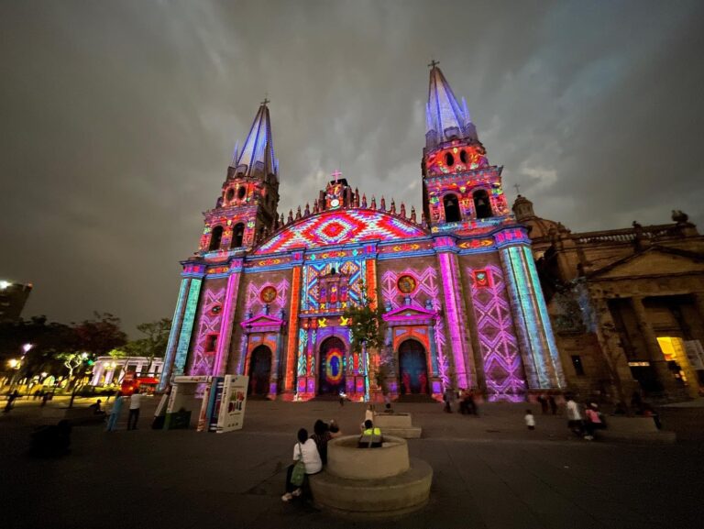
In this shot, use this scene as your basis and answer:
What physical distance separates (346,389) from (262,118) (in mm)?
36853

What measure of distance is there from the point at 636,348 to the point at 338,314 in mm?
22020

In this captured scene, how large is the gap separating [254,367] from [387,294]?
12518mm

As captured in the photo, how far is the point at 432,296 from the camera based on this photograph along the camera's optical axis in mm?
21672

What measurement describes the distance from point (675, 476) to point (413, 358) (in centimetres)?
1562

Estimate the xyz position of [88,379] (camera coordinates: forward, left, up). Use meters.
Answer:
(48.69, 45.84, -19.93)

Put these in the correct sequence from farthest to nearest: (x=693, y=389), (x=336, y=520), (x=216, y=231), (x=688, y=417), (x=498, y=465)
(x=216, y=231) → (x=693, y=389) → (x=688, y=417) → (x=498, y=465) → (x=336, y=520)

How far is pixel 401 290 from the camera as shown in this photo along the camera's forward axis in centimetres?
2256

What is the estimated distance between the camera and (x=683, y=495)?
4.48 meters

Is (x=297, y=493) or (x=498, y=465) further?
(x=498, y=465)

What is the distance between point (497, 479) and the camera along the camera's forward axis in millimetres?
5211

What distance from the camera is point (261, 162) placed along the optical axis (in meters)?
34.6

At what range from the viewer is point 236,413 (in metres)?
10.8

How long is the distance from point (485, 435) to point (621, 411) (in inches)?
388

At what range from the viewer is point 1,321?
30766 mm

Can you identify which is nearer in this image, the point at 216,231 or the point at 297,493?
the point at 297,493

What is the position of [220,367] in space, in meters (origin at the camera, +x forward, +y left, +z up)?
(22.41, 10.53, -8.22)

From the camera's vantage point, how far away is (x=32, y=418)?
1366cm

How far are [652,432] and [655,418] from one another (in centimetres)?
254

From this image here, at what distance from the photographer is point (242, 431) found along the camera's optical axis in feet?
33.8

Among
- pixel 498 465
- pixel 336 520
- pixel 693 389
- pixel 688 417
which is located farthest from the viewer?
pixel 693 389

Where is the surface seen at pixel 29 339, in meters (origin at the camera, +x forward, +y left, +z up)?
(29.36, 33.80, -7.88)

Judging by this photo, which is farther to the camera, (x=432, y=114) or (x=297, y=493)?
(x=432, y=114)
